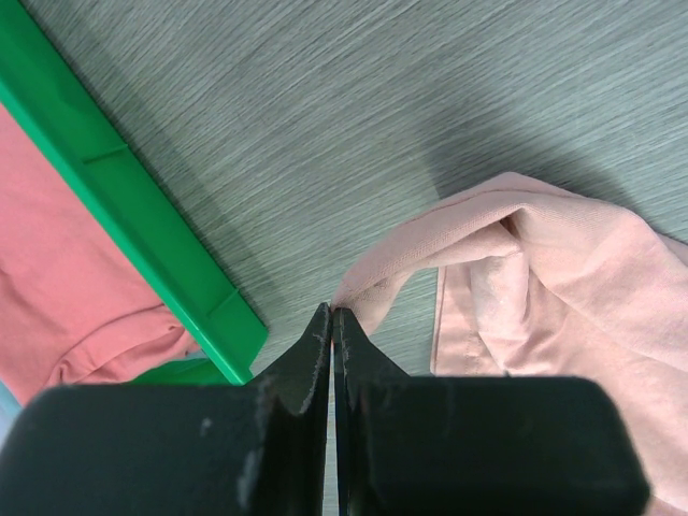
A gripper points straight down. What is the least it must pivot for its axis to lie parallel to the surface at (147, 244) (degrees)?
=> ~17°
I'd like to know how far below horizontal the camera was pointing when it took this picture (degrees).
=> ~56°
